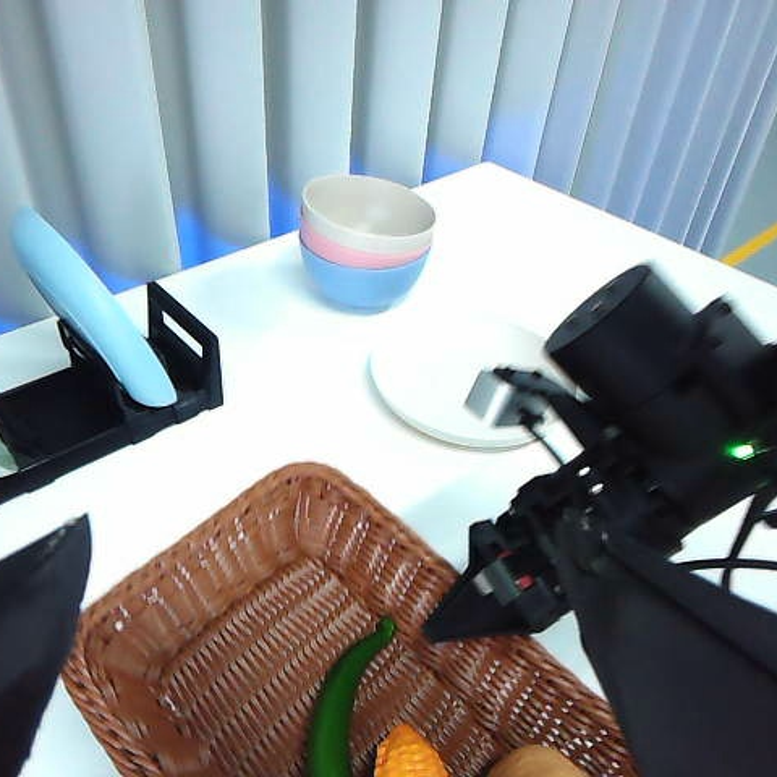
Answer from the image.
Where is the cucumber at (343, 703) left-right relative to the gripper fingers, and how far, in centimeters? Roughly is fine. right 1 centimeter
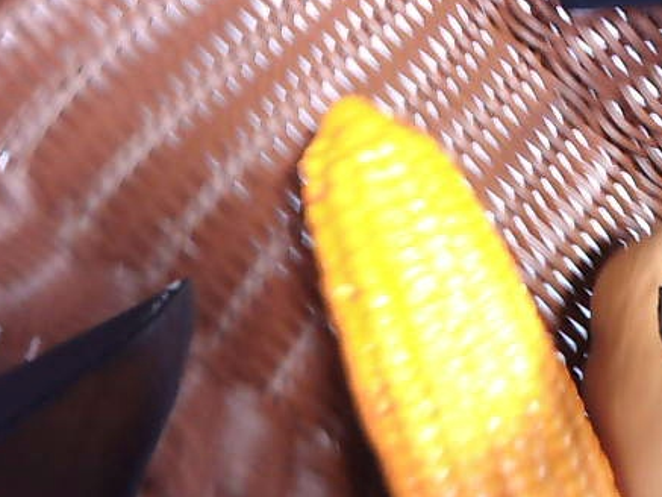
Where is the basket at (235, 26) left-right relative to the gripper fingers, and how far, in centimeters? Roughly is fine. left 6 centimeters
